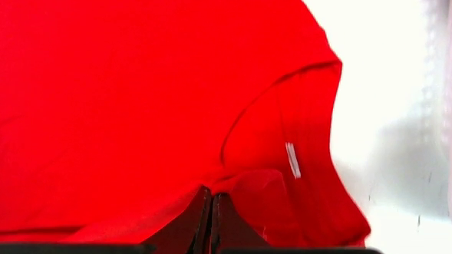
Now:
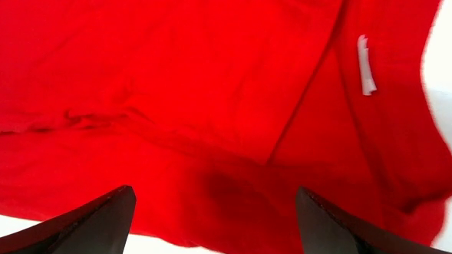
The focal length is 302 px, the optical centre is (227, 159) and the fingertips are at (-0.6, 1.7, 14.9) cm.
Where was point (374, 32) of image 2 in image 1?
[294, 136]
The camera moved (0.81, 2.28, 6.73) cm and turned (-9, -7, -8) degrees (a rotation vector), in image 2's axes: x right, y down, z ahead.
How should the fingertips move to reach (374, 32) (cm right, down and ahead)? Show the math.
Match in image 1: (294, 136)
Lens distortion: small
Corrected for the turn = (294, 136) rotated by (9, 7, 8) degrees = (342, 99)
Shift in y = 99 - 32 = 67 px
Pixels from centre = 99 - 159 = -60 px
Depth = (focal length * move down - pixels from centre * move ahead) / shift = (302 * 2.28 - (-60) * 6.73) / 67 = (688.56 - (-403.8)) / 67 = 1092.36 / 67 = 16.3 cm
Right of the camera: about 8.1 cm
Down from the camera: about -7.0 cm
Offset = (right, down, depth) - fingertips = (8.1, -7.0, 16.3) - (-0.6, 1.7, 14.9) = (8.7, -8.7, 1.4) cm
Between the fingers? no
